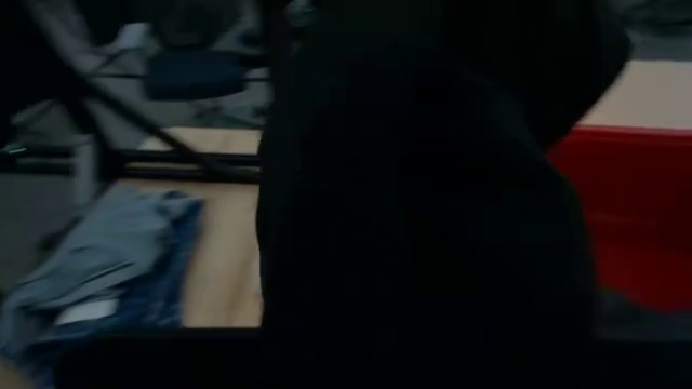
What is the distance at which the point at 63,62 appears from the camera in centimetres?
53.9

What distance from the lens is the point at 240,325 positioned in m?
0.51

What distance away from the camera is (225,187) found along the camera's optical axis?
718mm

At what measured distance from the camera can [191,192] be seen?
70.8cm

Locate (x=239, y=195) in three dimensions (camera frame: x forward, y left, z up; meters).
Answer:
(0.702, 0.212, 0.002)

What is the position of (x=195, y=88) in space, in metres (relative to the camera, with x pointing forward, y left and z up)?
(1.683, 0.724, 0.521)

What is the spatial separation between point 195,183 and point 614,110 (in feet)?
3.35

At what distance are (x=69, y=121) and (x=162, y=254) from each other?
30.2cm

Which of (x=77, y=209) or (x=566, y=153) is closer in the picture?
(x=566, y=153)

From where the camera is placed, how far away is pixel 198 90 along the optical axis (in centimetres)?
169.3

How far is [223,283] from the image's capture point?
557mm

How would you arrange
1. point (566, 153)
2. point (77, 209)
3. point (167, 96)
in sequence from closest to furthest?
point (566, 153) < point (77, 209) < point (167, 96)

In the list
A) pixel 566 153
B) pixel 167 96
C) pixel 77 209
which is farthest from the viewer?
pixel 167 96

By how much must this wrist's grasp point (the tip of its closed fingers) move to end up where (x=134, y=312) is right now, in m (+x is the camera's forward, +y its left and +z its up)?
(0.364, 0.298, -0.141)

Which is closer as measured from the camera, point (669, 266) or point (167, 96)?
point (669, 266)

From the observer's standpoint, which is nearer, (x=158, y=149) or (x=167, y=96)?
(x=158, y=149)

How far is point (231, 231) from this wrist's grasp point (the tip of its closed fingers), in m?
0.57

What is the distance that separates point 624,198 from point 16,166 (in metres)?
1.12

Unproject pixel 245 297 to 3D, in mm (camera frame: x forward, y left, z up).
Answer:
(540, 153, -157)

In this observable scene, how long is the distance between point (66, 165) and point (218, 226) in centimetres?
41.3

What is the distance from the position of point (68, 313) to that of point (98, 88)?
0.36 meters

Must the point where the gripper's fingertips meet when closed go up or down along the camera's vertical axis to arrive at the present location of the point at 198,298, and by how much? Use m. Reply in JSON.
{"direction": "down", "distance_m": 0.140}

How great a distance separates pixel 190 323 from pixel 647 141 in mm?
650

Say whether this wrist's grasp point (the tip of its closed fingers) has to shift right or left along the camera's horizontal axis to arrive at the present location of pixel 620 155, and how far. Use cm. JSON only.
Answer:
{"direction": "right", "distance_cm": 33.2}

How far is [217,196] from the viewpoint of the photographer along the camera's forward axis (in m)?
0.70

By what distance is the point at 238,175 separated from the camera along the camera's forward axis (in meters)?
0.71

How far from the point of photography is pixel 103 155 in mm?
657
